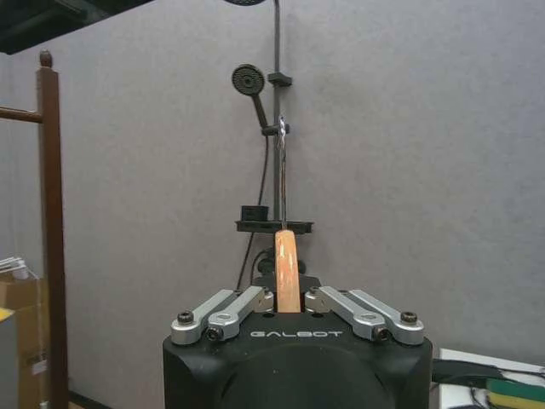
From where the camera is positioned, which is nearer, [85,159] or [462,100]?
[462,100]

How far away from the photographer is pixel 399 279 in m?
1.136

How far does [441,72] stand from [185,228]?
1202 mm

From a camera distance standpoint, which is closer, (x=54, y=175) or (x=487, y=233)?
(x=54, y=175)

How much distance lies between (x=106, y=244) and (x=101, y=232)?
75 millimetres

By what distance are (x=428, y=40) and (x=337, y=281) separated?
877 mm

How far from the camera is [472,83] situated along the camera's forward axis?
1.027 meters

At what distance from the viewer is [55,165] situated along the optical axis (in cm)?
77.2

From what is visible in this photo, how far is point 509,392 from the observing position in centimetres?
74.5

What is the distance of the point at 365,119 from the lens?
1179 mm

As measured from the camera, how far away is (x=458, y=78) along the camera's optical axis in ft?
3.424

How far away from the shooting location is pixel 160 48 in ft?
5.341

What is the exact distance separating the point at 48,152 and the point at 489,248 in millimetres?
1234

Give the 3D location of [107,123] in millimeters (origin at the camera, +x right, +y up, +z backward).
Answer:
(-883, 457, -1819)

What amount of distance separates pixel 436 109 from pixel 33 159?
2293 mm

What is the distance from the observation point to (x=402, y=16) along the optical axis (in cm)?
111.7

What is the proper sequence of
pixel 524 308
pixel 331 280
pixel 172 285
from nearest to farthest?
1. pixel 524 308
2. pixel 331 280
3. pixel 172 285

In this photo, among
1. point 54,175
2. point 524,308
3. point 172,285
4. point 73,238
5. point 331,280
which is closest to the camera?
point 54,175

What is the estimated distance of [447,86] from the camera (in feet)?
3.471

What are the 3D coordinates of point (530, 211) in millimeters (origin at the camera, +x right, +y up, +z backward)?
(763, -15, -966)

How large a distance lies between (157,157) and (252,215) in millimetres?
678

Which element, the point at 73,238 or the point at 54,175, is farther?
the point at 73,238

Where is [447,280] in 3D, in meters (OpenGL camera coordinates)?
(0.575, -0.239, -1.068)
